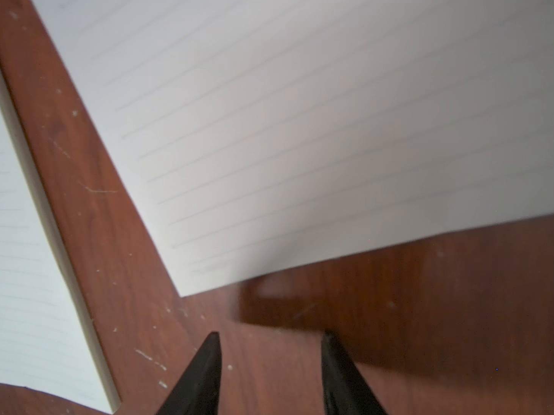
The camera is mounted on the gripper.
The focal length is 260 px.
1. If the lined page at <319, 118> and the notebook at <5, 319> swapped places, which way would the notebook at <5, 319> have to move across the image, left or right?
right
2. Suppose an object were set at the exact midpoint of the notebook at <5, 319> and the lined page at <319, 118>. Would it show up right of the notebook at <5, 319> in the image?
yes
